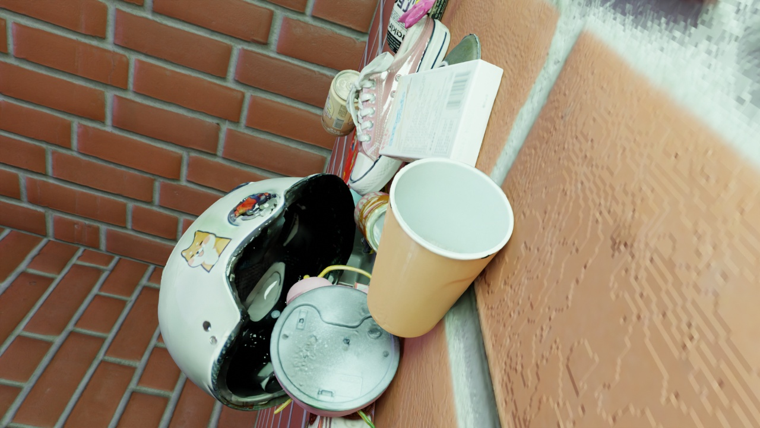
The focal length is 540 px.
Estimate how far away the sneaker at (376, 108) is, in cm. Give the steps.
Edge pixels: (428, 17), (358, 193)
Actual size parallel to the image plane ~ 23.9 cm
Apparent size = sqrt((428 - 358)**2 + (193 - 17)**2) = 189 px
Depth = focal length * actual size / apparent size = 540 * 23.9 / 189 = 68.3 cm
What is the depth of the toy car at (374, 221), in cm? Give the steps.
Edge pixels: (379, 191), (367, 248)
Actual size parallel to the image plane ~ 7.9 cm
Apparent size = sqrt((379 - 367)**2 + (248 - 191)**2) = 58 px
Depth = focal length * actual size / apparent size = 540 * 7.9 / 58 = 73.6 cm
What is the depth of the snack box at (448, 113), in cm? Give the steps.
Edge pixels: (379, 153), (503, 70)
Actual size parallel to the image plane ~ 13.6 cm
Apparent size = sqrt((503 - 379)**2 + (153 - 70)**2) = 149 px
Depth = focal length * actual size / apparent size = 540 * 13.6 / 149 = 49.3 cm
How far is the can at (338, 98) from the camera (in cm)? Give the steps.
Edge pixels: (343, 70), (336, 136)
Actual size parallel to the image plane ~ 10.4 cm
Apparent size = sqrt((343 - 336)**2 + (136 - 70)**2) = 66 px
Depth = focal length * actual size / apparent size = 540 * 10.4 / 66 = 85.1 cm
